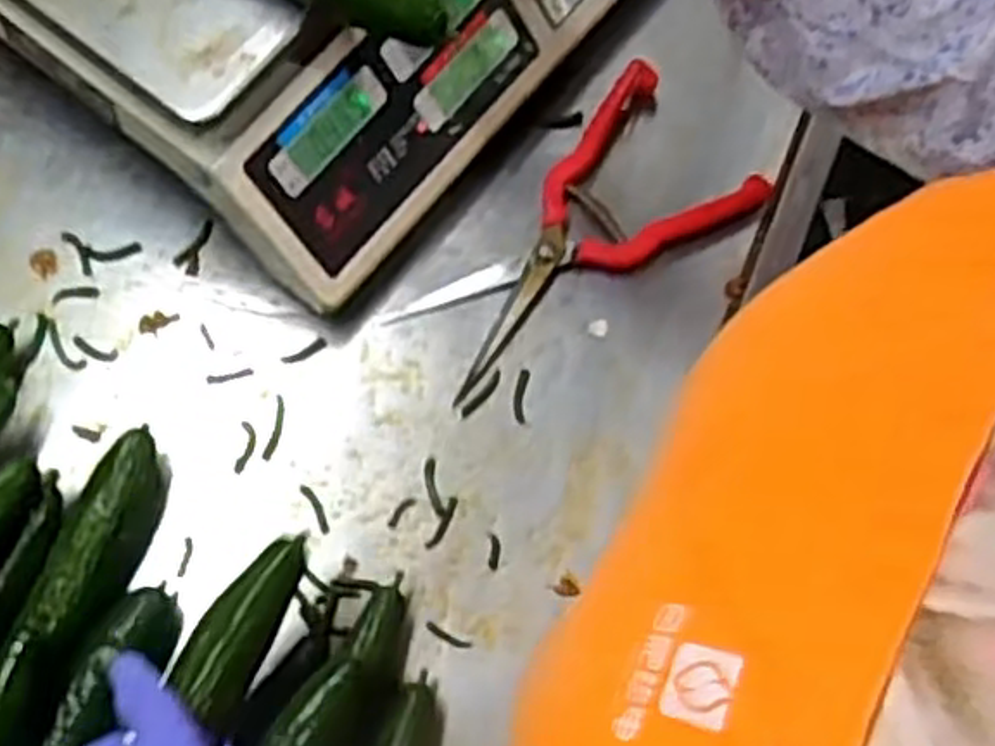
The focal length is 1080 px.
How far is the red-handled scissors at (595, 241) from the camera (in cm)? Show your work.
Edges: (645, 61), (459, 412)
Physical span across the line of sight: about 22.6 cm
Span in the image = sqrt((645 - 459)^2 + (412 - 61)^2) = 397 px
Distance from the camera = focal length * physical span / span in the image = 1080 * 22.6 / 397 = 61.5 cm
